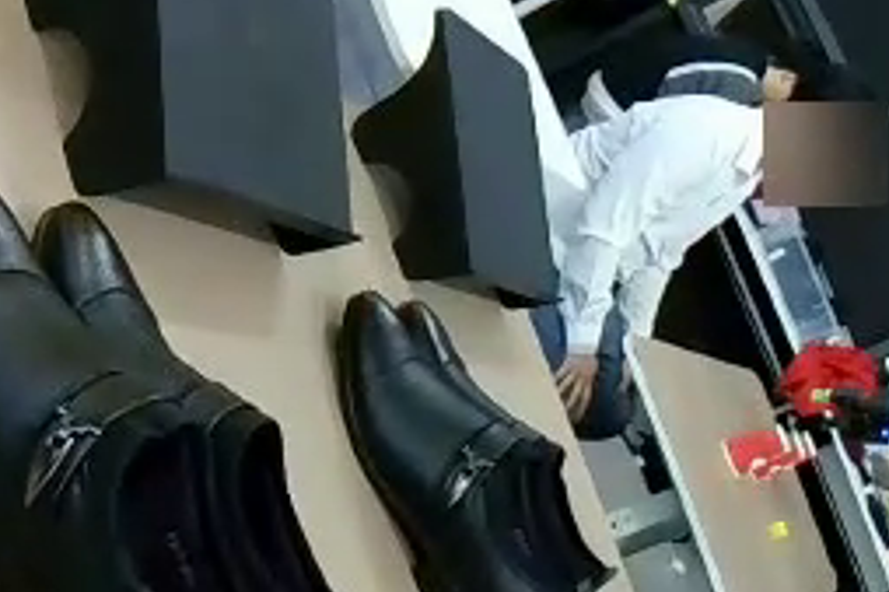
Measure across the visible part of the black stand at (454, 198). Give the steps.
Actual size ≈ 21.5 cm
Endpoints: (431, 45), (468, 284)
Size in the image = sqrt((468 - 431)^2 + (284 - 45)^2) = 242 px
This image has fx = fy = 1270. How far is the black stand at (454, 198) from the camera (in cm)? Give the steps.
Depth = focal length * actual size / size in the image = 1270 * 21.5 / 242 = 112.8 cm
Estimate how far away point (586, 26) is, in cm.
522.9
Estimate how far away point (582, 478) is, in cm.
127.1
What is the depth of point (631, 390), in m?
2.318
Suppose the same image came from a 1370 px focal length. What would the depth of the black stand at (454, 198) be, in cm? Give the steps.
Depth = focal length * actual size / size in the image = 1370 * 21.5 / 242 = 121.7 cm
